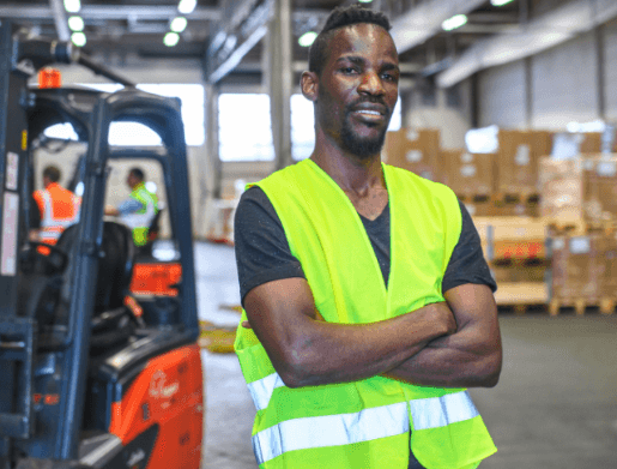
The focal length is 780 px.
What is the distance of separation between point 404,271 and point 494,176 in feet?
39.7

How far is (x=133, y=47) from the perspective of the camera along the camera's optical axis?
26.0m

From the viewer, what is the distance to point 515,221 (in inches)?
479

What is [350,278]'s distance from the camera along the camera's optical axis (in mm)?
1601

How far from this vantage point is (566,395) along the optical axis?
6.99 metres

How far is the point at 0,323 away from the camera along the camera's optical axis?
9.53 ft

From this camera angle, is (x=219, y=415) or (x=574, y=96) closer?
(x=219, y=415)

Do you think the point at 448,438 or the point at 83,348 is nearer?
the point at 448,438

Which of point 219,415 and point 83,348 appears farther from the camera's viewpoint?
point 219,415

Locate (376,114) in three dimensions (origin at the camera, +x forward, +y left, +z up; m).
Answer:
(1.69, -0.15, 0.26)

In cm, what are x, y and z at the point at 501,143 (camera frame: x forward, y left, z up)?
(1319, -321, 153)

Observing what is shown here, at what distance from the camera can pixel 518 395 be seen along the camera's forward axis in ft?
23.0

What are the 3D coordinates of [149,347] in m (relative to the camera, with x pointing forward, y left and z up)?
(3.85, 0.79, -0.56)

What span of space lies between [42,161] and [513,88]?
46.9ft

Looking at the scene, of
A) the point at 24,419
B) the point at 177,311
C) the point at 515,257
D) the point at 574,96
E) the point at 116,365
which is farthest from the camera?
the point at 574,96

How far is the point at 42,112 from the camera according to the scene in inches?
130

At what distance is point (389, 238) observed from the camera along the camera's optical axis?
5.47 feet

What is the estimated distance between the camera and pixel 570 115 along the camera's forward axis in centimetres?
1898

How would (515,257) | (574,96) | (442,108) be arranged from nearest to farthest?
1. (515,257)
2. (574,96)
3. (442,108)

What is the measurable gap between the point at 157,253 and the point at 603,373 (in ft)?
34.6

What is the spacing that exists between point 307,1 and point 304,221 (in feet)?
62.5

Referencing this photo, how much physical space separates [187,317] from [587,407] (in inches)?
152

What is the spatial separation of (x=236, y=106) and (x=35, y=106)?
24.4 m
